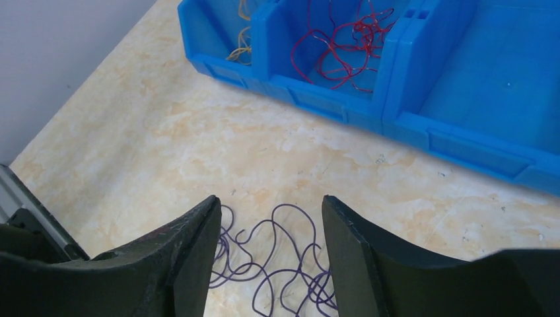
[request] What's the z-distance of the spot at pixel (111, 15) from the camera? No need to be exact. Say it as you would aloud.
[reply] sixty-six centimetres
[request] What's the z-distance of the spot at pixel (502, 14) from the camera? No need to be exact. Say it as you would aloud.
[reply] thirty-two centimetres
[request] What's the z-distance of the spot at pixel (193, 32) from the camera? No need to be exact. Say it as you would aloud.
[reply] forty centimetres
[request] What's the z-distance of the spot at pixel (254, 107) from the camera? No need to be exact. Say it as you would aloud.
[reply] forty centimetres
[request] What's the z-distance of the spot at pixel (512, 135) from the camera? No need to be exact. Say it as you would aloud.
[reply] twenty-six centimetres
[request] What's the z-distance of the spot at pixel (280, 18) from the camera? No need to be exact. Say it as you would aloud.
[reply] thirty-one centimetres
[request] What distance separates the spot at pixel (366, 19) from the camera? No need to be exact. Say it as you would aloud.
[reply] forty centimetres
